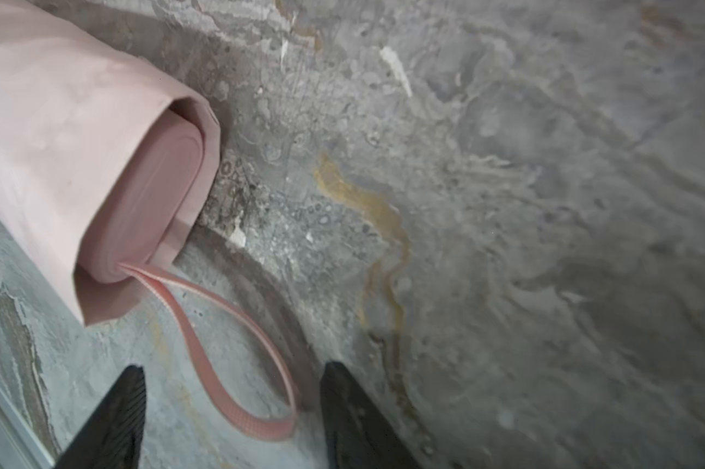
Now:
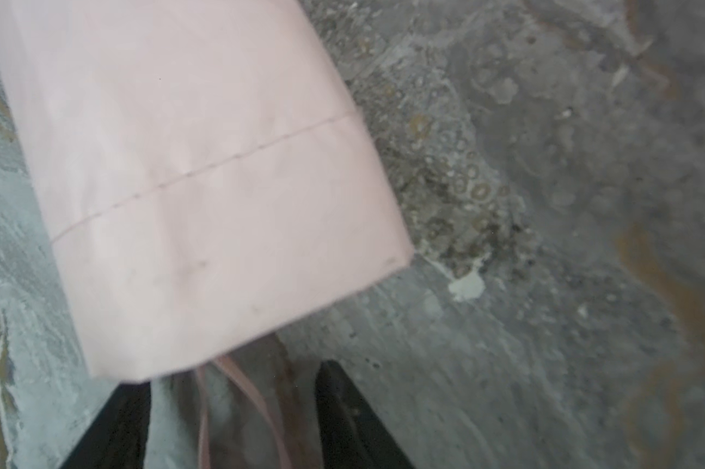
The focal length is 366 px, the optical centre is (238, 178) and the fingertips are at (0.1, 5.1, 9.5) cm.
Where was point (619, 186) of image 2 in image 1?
[305, 131]
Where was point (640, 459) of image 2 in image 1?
[380, 350]
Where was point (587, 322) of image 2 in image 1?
[313, 245]
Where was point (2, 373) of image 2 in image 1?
[36, 366]
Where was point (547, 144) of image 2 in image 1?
[255, 118]
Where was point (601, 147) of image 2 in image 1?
[286, 106]
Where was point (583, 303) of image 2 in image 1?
[308, 230]
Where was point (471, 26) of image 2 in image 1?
[193, 56]
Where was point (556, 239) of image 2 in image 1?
[277, 186]
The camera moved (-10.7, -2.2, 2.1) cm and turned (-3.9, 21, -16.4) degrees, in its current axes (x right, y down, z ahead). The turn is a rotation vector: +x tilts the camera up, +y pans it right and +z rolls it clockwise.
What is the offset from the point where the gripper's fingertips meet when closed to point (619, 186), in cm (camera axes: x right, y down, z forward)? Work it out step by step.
In image 1: (305, 131)
Lens distortion: small
With the camera's turn undone = (305, 131) rotated by (3.9, -21, 16.4) degrees = (185, 108)
Parallax in x = 185 - 619 = -434 px
Pixels from centre = 185 - 238 = -53 px
Depth = (focal length * move right - pixels from centre * move ahead) / parallax = (366 * (-10.7) - (-53) * 2.1) / (-434) = (-3916.2 - (-111.3)) / (-434) = -3804.9 / (-434) = 8.8 cm
Right of the camera = (x - centre x) * depth / focal length = (619 - 238) * 8.8 / 366 = 9.2 cm
Down from the camera = (y - centre y) * depth / focal length = (186 - 178) * 8.8 / 366 = 0.2 cm
Offset = (right, down, depth) - fingertips = (9.2, 0.2, 8.8) - (0.1, 5.1, 9.5) = (9.1, -4.9, -0.7) cm
Between the fingers? no
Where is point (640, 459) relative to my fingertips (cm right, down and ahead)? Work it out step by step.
In image 1: (380, 350)
Lens distortion: small
With the camera's turn undone = (380, 350) rotated by (3.9, -21, 16.4) degrees = (193, 326)
Parallax in x = 193 - 640 = -447 px
Pixels from centre = 193 - 238 = -45 px
Depth = (focal length * move right - pixels from centre * move ahead) / parallax = (366 * (-10.7) - (-45) * 2.1) / (-447) = (-3916.2 - (-94.5)) / (-447) = -3821.7 / (-447) = 8.5 cm
Right of the camera ~ 9.3 cm
Down from the camera ~ 6.1 cm
Offset = (right, down, depth) - fingertips = (9.3, 6.1, 8.5) - (0.1, 5.1, 9.5) = (9.2, 1.0, -1.0) cm
Between the fingers? no
